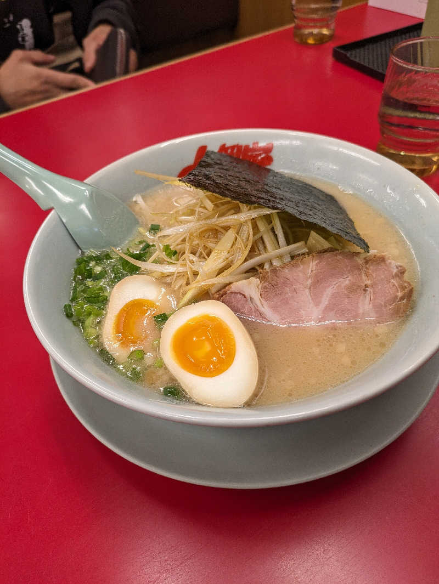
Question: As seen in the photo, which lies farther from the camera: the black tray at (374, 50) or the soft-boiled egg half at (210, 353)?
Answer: The black tray

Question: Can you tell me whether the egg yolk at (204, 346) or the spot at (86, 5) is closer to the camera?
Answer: The egg yolk at (204, 346)

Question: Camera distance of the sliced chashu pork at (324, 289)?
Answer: 339 mm

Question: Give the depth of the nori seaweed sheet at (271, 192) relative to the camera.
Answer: 359 mm

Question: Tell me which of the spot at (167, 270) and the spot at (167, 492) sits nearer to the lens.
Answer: The spot at (167, 492)

